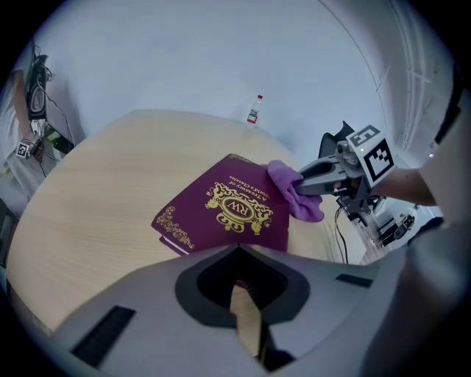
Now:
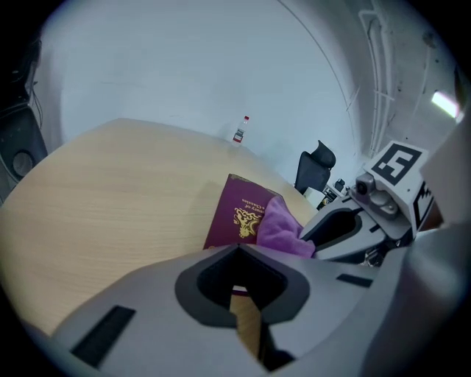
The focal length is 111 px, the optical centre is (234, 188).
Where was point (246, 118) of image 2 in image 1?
[260, 97]
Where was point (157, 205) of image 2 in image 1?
[151, 179]
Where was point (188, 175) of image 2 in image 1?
[186, 154]
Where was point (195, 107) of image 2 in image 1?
[205, 91]
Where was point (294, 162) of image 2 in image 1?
[316, 144]
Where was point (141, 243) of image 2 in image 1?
[131, 207]
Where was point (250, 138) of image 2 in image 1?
[266, 118]
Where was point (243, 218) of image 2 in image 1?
[217, 190]
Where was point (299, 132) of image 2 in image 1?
[322, 112]
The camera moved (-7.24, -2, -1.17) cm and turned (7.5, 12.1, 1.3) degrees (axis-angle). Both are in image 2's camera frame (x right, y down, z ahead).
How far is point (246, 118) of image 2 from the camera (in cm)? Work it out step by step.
Same point in image 1: (260, 97)
Lens distortion: too large to triangulate
Estimated depth ≈ 71.0 cm
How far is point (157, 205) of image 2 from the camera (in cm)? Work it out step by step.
Same point in image 1: (151, 179)
Lens distortion: too large to triangulate
Estimated depth ≈ 16.6 cm
